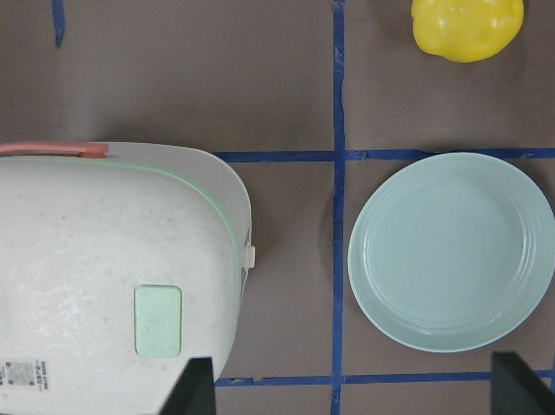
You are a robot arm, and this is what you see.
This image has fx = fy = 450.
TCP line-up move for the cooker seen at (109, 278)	left: 13 centimeters, up: 1 centimeter
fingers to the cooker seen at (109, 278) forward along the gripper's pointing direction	9 centimeters
